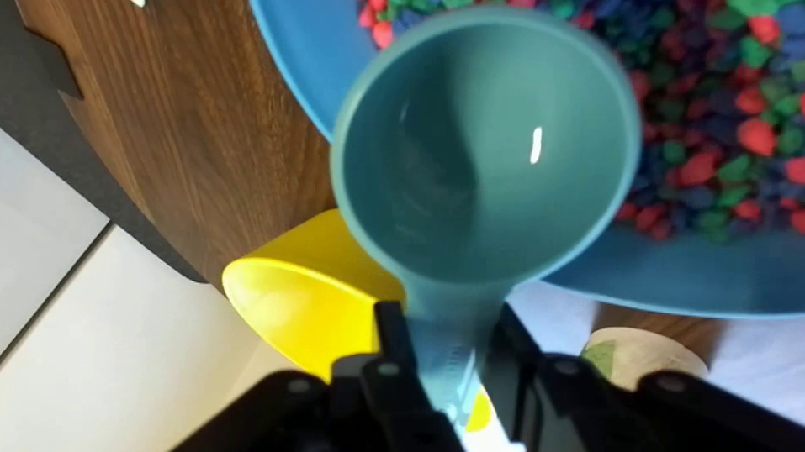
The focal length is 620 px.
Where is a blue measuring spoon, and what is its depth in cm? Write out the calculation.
Location: (484, 142)
Edge pixels: (344, 102), (567, 263)
Span in the image = √((567 − 344)² + (263 − 102)²) = 275 px
Real span ≈ 5.9 cm
Distance from the camera = focal length × real span / span in the image = 620 × 5.9 / 275 = 13.3 cm
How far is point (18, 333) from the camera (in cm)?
170.7
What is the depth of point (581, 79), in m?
0.123
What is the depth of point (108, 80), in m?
0.382
